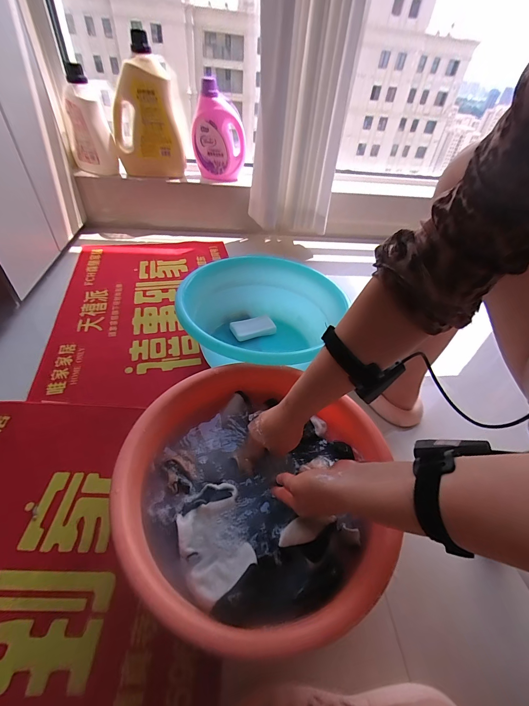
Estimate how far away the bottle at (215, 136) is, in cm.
111.3
